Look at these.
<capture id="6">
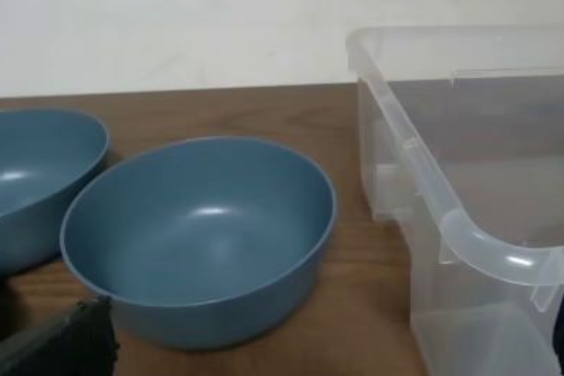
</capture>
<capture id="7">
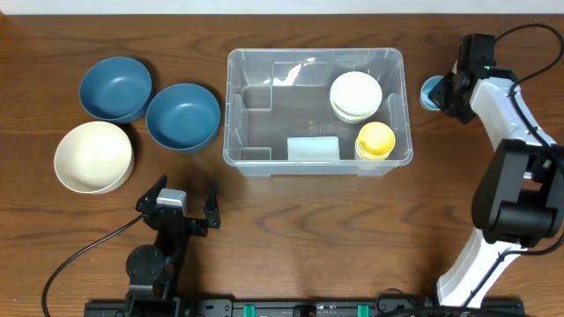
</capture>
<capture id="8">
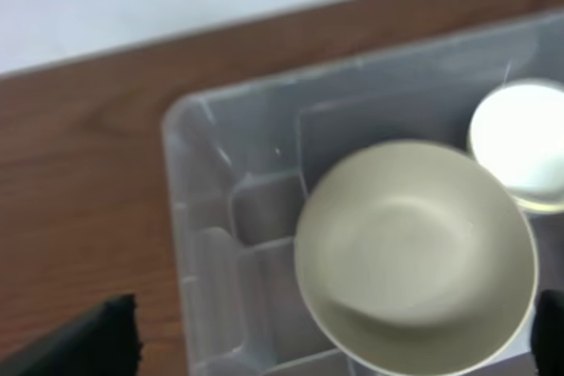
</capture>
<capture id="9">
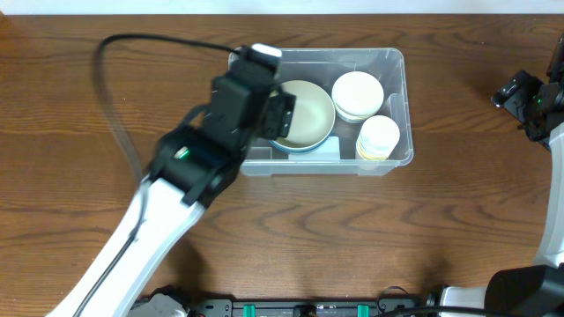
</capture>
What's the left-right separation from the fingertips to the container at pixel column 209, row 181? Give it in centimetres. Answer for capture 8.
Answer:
9.6 cm left.
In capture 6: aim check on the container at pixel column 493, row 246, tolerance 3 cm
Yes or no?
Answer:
No.
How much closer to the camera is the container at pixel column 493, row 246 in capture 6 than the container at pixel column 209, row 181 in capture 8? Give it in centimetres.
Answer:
21.8 cm.
